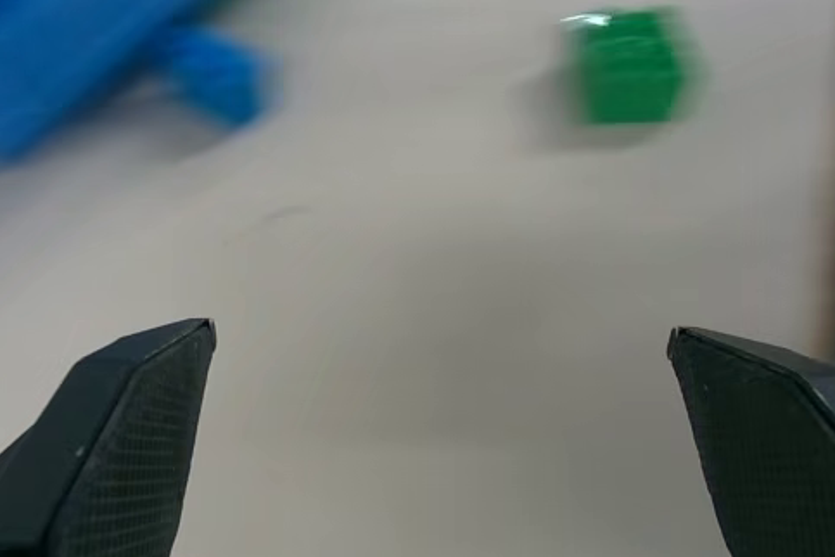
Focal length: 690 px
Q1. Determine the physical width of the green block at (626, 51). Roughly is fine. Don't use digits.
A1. Three centimetres

